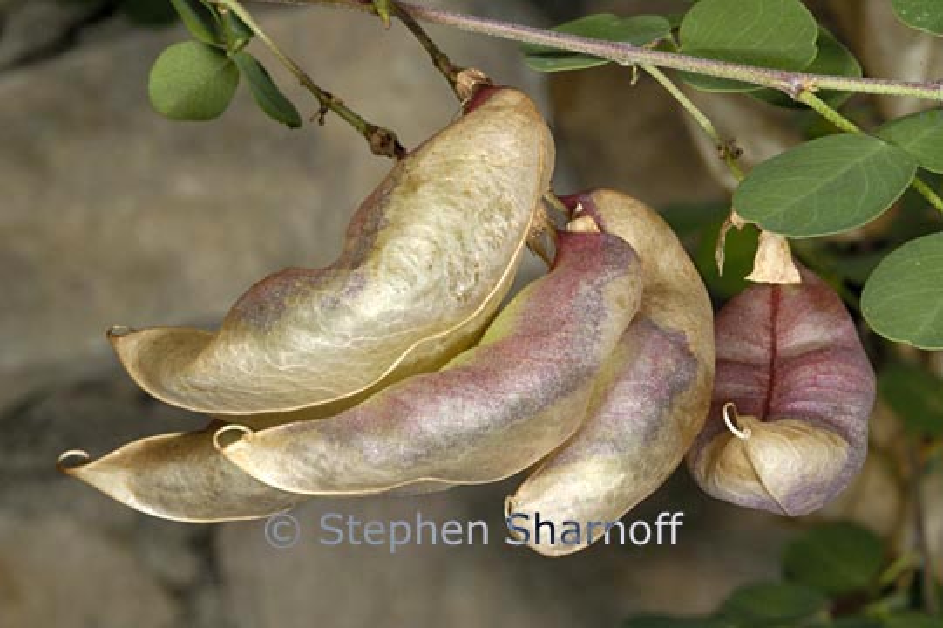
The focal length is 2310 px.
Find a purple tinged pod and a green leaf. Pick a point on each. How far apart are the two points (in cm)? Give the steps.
Purple tinged pod: pixel (785, 400), depth ≈ 27.4 cm
Green leaf: pixel (825, 185), depth ≈ 27.0 cm
Gap in the image plane ≈ 2.5 cm
Depth gap = 27.4 − 27.0 = 0.4 cm
Total distance = √(gap in the image plane² + depth gap²) = √(2.5² + 0.4²) = 2.5 cm
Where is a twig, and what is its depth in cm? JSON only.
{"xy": [701, 121], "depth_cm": 27.6}
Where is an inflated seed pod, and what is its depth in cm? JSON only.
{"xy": [375, 279], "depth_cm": 24.4}
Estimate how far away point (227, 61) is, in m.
0.311
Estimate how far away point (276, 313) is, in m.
0.246
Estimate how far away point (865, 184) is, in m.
0.271
